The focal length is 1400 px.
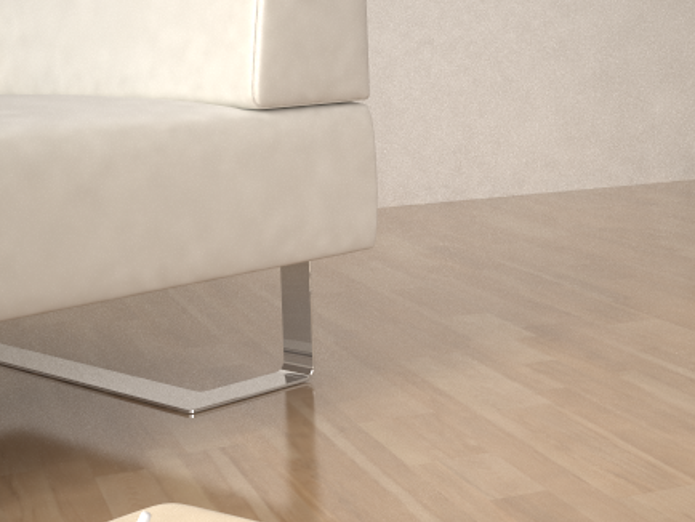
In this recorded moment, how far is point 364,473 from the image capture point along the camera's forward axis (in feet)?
5.02

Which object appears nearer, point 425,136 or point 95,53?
point 95,53

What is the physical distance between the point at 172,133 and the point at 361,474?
0.42 meters

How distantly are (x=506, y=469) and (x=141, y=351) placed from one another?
0.81 meters

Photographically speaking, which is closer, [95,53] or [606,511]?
[606,511]

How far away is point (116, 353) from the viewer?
2163 mm

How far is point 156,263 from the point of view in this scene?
1.57m

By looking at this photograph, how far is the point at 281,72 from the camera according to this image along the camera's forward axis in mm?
1654

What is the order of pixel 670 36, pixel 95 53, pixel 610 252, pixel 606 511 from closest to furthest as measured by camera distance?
1. pixel 606 511
2. pixel 95 53
3. pixel 610 252
4. pixel 670 36

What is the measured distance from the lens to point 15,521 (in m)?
1.46

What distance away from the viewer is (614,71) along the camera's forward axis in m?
3.80

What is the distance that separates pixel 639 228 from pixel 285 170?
1.58m

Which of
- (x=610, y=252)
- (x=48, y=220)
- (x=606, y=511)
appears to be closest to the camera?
(x=606, y=511)

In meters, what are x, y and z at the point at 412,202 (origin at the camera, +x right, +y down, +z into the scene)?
(0.17, -0.15, 3.68)

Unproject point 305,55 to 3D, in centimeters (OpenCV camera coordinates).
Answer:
(-5, -24, 167)

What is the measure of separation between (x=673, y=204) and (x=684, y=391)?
5.76 ft

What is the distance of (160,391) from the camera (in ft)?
6.24

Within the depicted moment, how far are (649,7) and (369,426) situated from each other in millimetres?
2430

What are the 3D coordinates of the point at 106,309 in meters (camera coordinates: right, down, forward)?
(-0.41, 0.08, 2.50)

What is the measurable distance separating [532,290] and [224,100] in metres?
0.93

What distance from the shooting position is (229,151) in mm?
1616

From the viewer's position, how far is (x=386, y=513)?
141 cm

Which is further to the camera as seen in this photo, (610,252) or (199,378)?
(610,252)
